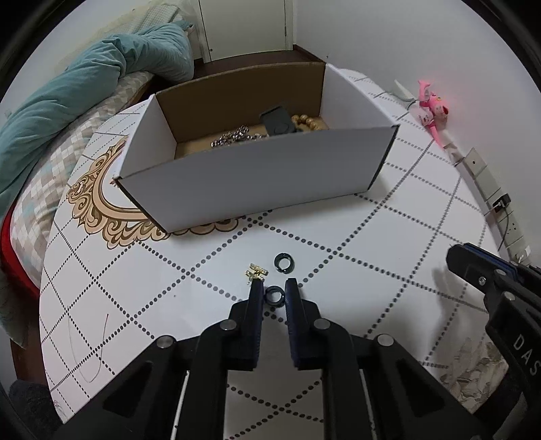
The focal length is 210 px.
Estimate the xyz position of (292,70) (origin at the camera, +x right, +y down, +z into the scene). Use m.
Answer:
(0.020, -0.158, 0.161)

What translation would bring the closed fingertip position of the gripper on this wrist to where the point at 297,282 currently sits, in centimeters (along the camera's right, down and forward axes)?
(1.7, 0.0, 0.6)

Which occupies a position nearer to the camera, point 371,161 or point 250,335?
point 250,335

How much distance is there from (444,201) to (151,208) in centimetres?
26.6

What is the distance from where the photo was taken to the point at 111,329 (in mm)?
119

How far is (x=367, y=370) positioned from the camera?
6.2 centimetres

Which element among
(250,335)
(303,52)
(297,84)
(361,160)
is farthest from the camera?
(303,52)

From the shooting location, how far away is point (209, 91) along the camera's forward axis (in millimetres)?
163

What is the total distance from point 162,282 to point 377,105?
0.675ft

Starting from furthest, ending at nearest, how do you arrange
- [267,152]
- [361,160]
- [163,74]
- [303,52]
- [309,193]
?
[303,52], [163,74], [309,193], [361,160], [267,152]

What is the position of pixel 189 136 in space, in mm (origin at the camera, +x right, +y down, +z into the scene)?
(-93, -104, 202)

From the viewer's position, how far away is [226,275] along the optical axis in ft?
0.461

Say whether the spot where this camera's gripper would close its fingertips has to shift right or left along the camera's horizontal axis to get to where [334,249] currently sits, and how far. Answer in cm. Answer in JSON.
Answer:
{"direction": "right", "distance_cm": 4.5}

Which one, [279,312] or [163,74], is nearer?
[279,312]

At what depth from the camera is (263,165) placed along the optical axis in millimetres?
117

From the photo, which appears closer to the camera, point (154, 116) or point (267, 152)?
point (267, 152)

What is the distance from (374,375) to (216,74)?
0.240m

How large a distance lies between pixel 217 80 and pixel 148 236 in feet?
0.516

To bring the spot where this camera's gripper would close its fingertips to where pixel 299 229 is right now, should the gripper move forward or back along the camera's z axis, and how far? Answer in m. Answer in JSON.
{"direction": "forward", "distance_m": 0.023}

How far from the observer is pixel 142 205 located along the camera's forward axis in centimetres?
11.9

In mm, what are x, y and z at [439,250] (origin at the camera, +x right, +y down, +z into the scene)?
(147, 18, 139)

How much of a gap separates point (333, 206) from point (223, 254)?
93 mm

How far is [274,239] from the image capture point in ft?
0.496

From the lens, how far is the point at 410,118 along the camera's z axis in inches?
8.96

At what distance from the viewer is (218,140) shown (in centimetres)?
20.0

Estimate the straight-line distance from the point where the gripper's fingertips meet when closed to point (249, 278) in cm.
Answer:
1.8

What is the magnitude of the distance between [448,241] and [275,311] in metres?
0.168
